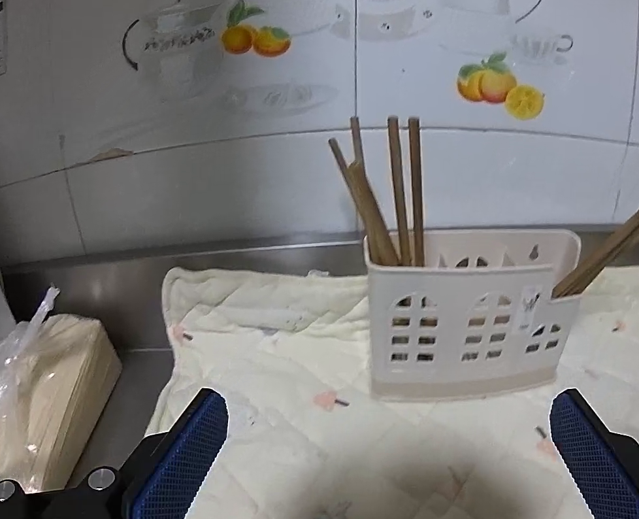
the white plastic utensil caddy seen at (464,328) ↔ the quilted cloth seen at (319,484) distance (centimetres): 17
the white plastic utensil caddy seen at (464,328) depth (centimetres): 31
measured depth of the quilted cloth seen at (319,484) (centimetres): 28
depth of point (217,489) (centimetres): 28
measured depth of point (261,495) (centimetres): 27
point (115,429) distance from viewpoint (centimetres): 35
